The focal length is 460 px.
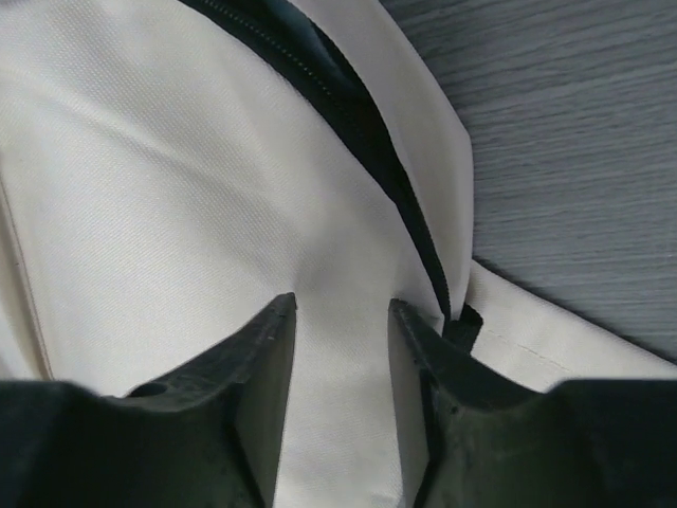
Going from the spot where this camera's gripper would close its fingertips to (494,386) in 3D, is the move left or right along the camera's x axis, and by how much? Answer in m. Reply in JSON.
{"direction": "right", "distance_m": 0.027}

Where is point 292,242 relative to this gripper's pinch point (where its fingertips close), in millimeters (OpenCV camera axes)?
(-16, -21, 12)

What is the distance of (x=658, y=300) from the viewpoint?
0.163 meters

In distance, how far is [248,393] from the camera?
0.260 feet

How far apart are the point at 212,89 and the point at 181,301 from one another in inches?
3.28

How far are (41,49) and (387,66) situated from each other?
0.413 feet

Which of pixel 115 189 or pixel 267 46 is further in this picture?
pixel 115 189

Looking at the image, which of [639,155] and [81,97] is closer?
[639,155]

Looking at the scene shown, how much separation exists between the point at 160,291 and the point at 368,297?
8.7 cm

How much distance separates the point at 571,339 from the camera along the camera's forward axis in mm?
179

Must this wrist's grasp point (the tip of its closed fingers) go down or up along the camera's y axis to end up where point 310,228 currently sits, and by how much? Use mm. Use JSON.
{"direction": "up", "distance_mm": 26}

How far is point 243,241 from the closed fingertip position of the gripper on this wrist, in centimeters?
4.5

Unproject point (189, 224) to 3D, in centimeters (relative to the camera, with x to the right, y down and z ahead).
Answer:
(-5.6, -1.1, 17.3)

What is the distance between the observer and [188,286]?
0.594 ft

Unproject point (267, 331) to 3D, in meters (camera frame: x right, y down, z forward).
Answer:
(-0.017, 0.019, 0.111)

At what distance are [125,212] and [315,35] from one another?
10.2 cm

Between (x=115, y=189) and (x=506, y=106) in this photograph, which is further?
(x=115, y=189)

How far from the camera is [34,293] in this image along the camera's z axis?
220mm

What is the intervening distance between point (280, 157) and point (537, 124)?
8.8 cm

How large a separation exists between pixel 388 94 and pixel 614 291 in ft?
0.366

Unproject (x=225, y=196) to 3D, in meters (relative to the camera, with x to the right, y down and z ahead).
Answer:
(-0.040, -0.021, 0.164)

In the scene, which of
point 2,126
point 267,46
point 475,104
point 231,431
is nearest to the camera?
point 231,431

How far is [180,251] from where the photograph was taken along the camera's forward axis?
178 mm

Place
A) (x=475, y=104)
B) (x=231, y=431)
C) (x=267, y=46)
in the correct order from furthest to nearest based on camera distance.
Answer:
1. (x=475, y=104)
2. (x=267, y=46)
3. (x=231, y=431)

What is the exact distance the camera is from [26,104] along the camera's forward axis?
18.0 centimetres

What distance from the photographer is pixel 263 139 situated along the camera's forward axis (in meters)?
0.152

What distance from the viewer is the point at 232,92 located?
0.150 meters
